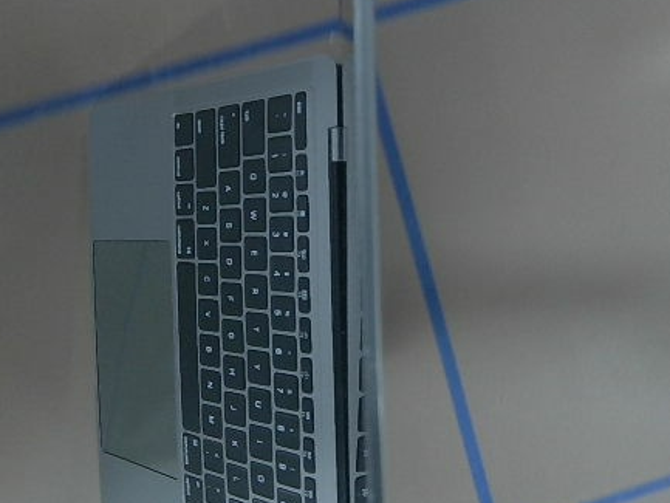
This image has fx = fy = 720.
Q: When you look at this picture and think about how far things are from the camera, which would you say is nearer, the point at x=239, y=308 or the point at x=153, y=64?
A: The point at x=239, y=308
